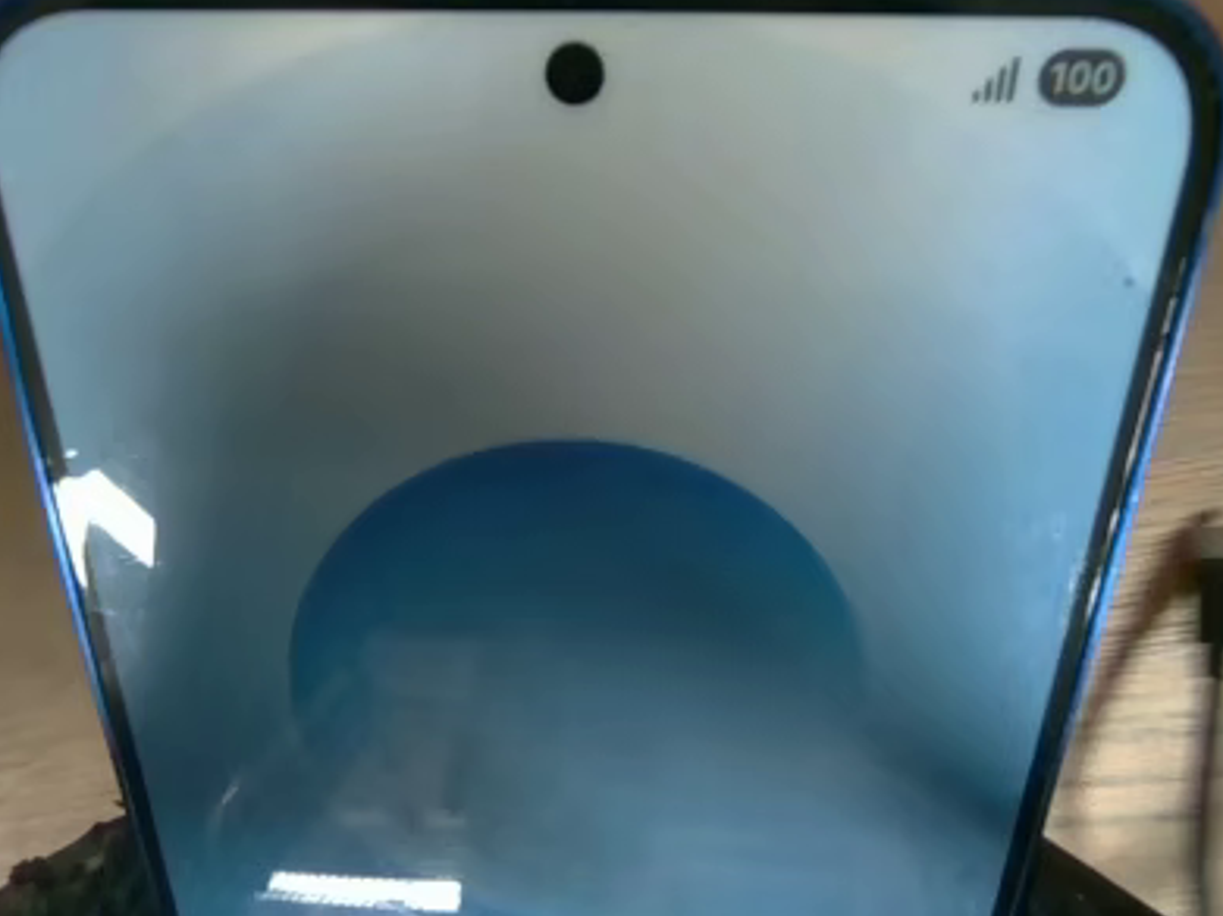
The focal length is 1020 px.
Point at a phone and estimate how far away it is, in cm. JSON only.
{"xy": [594, 305], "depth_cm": 6.6}
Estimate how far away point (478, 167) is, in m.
0.062
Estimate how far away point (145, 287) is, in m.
0.066
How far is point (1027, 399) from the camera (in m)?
0.067
